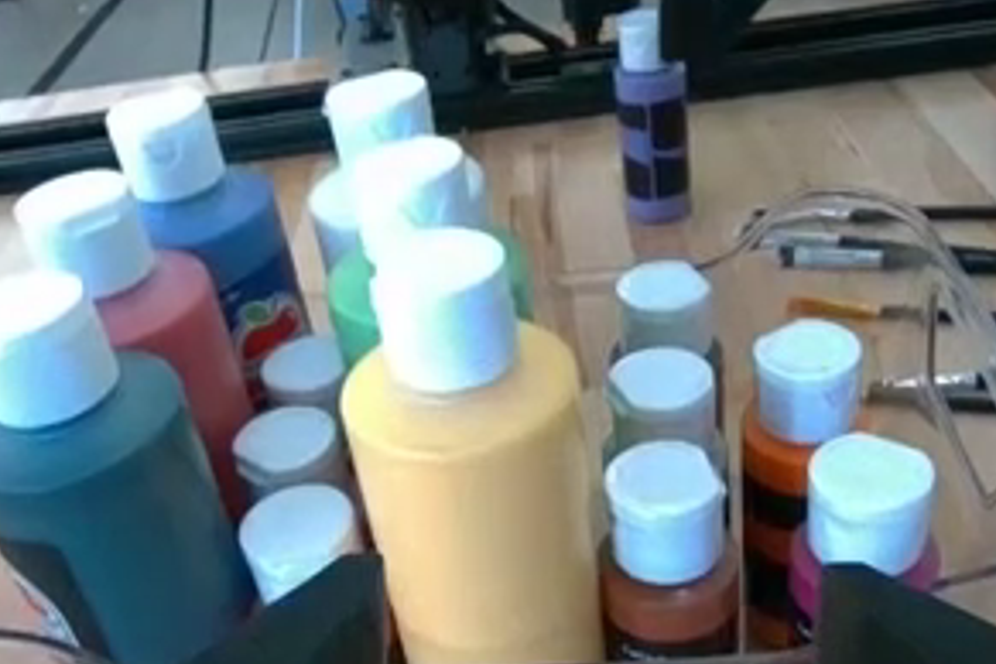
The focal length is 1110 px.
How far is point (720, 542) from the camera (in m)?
0.253
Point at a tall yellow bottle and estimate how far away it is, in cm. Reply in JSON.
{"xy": [460, 398], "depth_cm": 21.5}
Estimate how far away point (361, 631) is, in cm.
9.2
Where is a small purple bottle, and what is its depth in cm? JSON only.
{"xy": [648, 80], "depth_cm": 51.7}
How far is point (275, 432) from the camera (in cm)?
28.2
